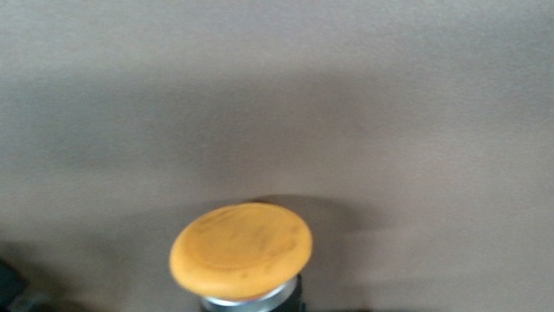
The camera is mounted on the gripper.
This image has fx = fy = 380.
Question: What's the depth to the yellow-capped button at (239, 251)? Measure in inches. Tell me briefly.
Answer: I'd say 4.1 inches.

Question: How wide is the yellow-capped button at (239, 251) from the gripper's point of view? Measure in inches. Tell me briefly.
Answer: roughly 1.5 inches

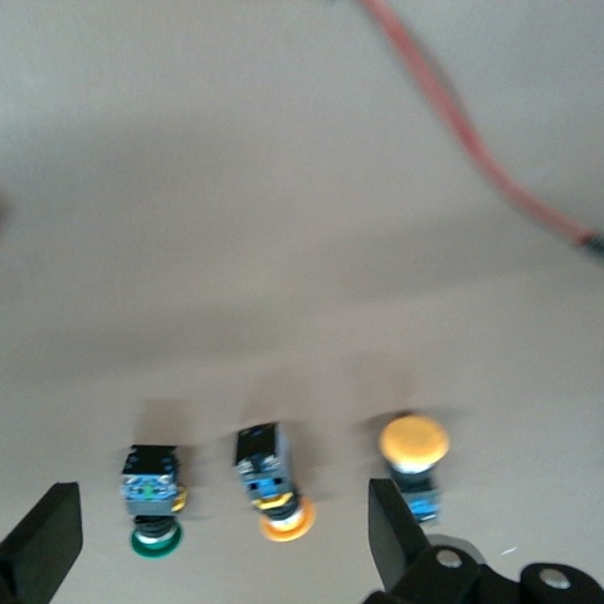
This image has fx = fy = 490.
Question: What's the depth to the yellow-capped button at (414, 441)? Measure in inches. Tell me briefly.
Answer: I'd say 12.1 inches.

